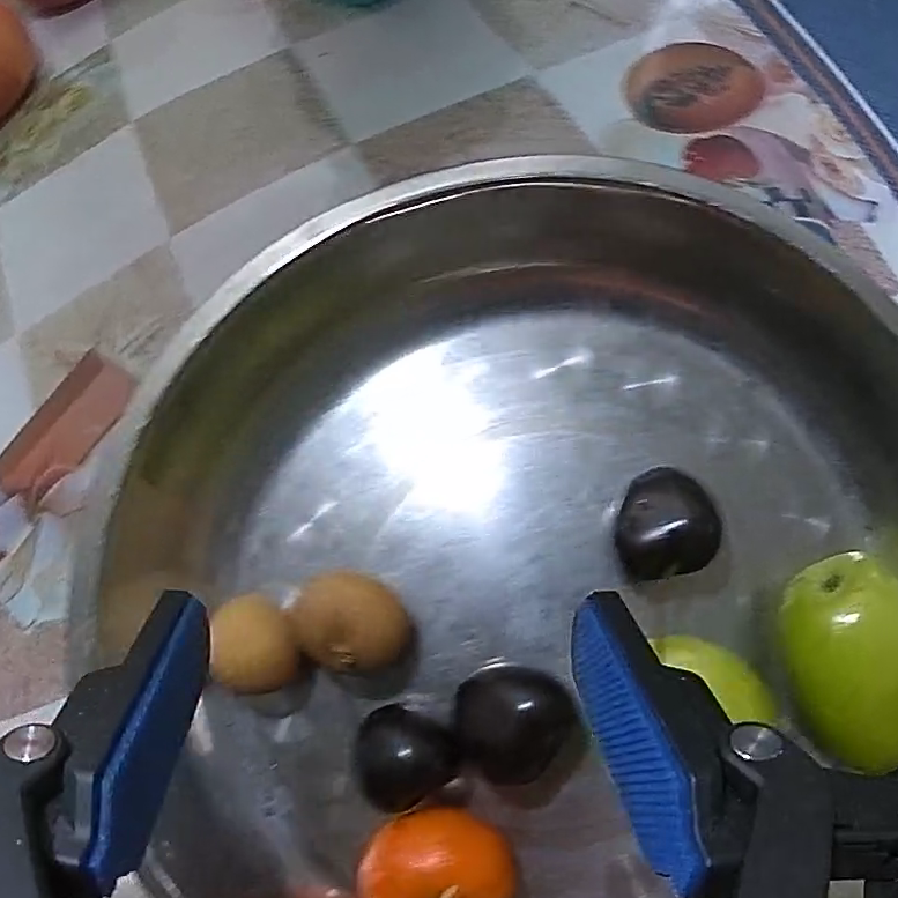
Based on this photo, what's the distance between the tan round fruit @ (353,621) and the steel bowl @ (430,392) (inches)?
2.6 inches
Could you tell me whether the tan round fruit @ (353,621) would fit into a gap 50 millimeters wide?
Yes
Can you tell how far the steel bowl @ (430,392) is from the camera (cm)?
19.1 centimeters
